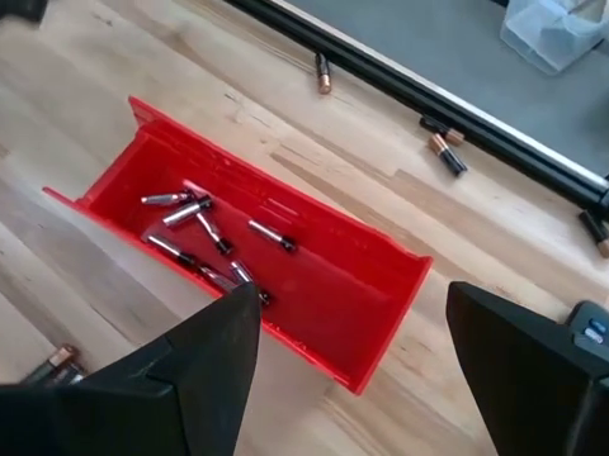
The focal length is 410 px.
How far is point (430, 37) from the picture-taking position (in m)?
1.58

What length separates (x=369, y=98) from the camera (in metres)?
0.46

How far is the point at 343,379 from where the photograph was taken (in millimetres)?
266

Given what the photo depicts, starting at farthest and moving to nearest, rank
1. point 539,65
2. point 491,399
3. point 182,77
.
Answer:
point 539,65, point 182,77, point 491,399

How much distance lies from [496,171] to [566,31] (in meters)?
1.38

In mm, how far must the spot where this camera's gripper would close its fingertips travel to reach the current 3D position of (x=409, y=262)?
197

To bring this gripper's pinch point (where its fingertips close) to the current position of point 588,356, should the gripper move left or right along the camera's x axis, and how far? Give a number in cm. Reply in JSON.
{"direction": "right", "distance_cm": 3.1}

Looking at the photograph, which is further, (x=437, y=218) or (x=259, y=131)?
(x=259, y=131)

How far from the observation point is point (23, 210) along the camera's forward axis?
1.407 feet

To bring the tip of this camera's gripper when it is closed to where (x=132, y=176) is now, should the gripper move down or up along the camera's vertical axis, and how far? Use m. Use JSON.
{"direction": "up", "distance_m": 0.067}

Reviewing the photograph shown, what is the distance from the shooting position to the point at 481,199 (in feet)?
1.32

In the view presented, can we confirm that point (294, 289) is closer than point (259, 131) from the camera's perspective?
Yes

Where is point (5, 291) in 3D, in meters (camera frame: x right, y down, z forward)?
(-0.282, 0.060, 0.398)

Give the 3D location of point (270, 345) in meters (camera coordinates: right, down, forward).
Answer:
(-0.029, 0.103, 0.365)

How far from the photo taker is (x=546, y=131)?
1.40 metres

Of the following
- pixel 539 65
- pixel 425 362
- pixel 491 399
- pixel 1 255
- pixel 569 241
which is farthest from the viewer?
pixel 539 65

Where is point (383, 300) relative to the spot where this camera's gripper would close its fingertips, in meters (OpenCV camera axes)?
(0.056, 0.047, 0.259)

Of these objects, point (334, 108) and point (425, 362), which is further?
point (334, 108)

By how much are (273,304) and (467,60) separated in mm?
1508

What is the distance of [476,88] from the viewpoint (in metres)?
1.49

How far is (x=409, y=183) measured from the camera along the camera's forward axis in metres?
0.41

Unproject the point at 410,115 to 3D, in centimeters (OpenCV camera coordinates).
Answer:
(11.6, -12.2, 44.4)

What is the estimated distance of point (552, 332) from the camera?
74mm

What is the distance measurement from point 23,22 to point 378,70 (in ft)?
1.48

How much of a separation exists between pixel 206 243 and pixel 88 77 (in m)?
0.26

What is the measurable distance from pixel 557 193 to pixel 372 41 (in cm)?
137.9

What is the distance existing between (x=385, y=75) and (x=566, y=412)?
0.44 metres
